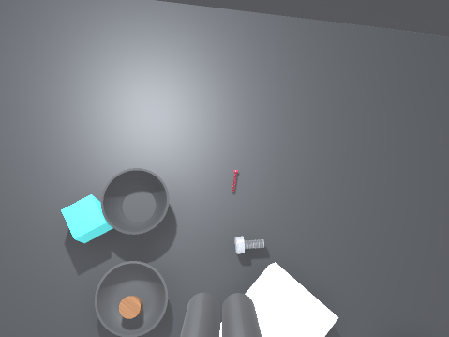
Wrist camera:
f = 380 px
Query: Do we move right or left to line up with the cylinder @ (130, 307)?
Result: left
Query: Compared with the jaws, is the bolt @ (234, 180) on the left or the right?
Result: right
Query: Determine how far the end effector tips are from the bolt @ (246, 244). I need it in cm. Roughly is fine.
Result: 36
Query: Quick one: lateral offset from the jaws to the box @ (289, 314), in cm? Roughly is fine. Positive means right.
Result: 8
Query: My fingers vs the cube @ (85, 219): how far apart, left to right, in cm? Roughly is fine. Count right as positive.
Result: -17
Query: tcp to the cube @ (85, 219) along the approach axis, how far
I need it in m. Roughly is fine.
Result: 0.34
